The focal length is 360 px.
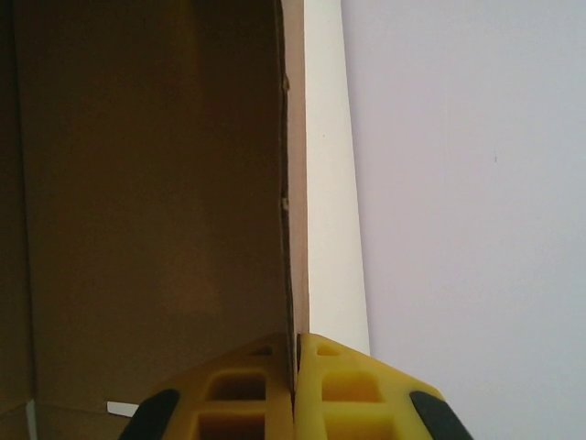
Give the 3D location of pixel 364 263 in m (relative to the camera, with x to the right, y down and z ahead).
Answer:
(0.107, 0.068, 0.549)

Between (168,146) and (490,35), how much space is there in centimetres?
40.8

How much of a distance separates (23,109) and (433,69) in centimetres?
41.6

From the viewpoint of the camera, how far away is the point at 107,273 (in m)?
0.135

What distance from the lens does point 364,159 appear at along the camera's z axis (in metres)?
0.494

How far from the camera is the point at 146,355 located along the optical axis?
137 millimetres

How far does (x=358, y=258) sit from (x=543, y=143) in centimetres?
26.4

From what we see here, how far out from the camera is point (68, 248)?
0.136m

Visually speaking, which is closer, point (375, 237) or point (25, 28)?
point (25, 28)

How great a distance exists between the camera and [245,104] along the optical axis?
0.387 feet

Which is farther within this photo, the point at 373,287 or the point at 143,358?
the point at 373,287

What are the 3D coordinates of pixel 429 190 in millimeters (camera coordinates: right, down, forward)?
(177, -38, 469)

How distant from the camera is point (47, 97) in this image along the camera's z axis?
0.423ft

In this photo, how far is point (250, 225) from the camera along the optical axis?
0.123m

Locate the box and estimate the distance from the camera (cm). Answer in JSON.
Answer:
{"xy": [146, 201], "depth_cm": 12.9}

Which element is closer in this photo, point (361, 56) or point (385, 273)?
point (361, 56)

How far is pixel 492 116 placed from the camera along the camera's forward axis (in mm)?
411

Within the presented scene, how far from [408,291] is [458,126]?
0.245m
